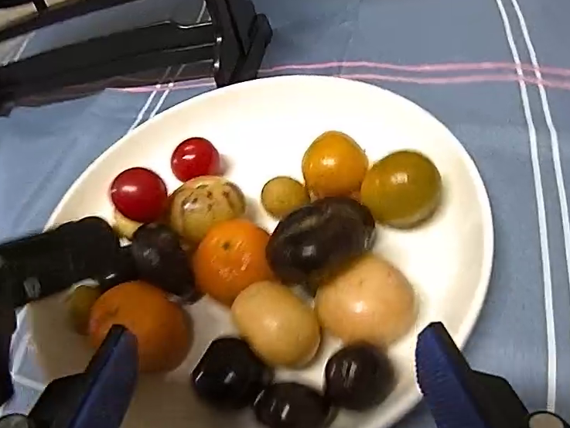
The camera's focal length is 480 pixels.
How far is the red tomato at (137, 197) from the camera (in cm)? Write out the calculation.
Real size ≈ 2.8 cm
Opposite edges: (130, 219), (147, 168)
Size in pixels = √((147 - 130)² + (219 - 168)²) = 54 px
Distance = focal length · real size / size in pixels = 480 · 2.8 / 54 = 24.9 cm
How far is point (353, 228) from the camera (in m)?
0.204
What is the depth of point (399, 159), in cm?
23.4
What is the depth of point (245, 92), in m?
0.324
